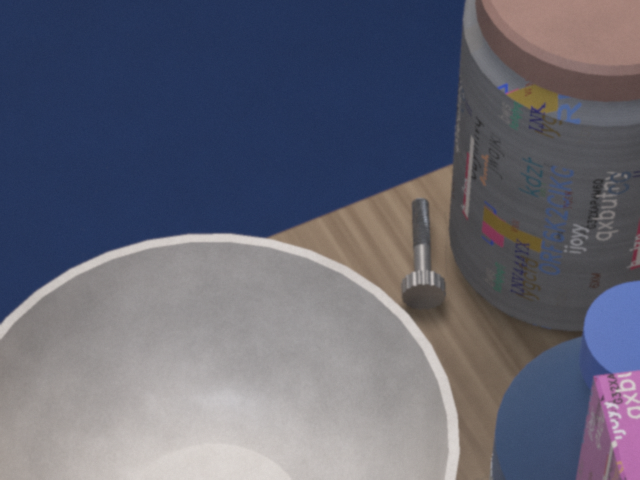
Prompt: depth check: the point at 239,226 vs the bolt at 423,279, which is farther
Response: The point at 239,226, by depth.

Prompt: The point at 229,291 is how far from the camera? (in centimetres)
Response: That's 67 cm.

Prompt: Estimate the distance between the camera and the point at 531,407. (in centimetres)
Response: Estimated at 54 cm.

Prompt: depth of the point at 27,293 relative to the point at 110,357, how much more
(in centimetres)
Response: by 104 cm

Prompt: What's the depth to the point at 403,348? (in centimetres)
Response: It's roughly 64 cm from the lens.

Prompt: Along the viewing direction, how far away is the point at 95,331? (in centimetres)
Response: About 66 cm.

